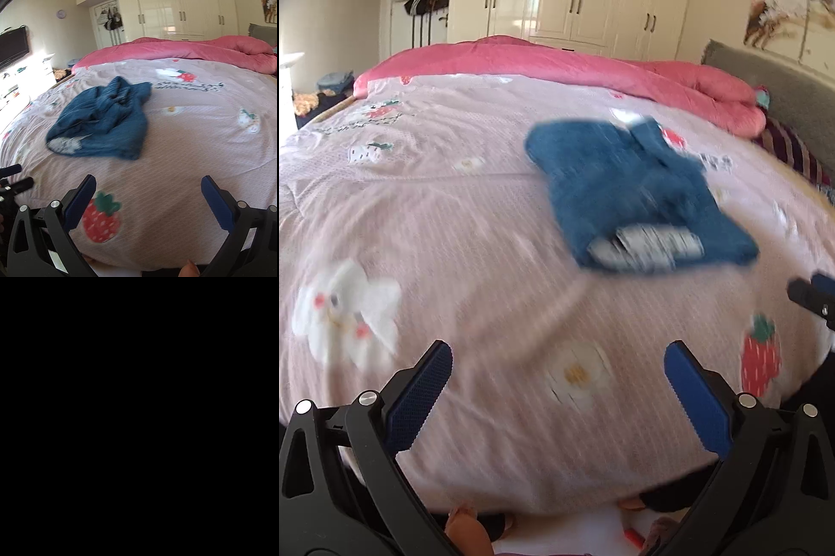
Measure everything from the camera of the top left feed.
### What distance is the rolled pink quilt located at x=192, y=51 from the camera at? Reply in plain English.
The camera is separated from the rolled pink quilt located at x=192, y=51 by 553 mm.

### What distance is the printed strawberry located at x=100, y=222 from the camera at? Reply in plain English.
The camera is separated from the printed strawberry located at x=100, y=222 by 124 mm.

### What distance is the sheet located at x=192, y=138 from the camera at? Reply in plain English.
The camera is separated from the sheet located at x=192, y=138 by 172 mm.

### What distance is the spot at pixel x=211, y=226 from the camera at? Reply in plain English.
The camera is separated from the spot at pixel x=211, y=226 by 92 mm.

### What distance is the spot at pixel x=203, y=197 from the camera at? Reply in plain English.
The camera is separated from the spot at pixel x=203, y=197 by 113 mm.

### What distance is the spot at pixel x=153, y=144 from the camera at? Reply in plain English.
The camera is separated from the spot at pixel x=153, y=144 by 181 mm.

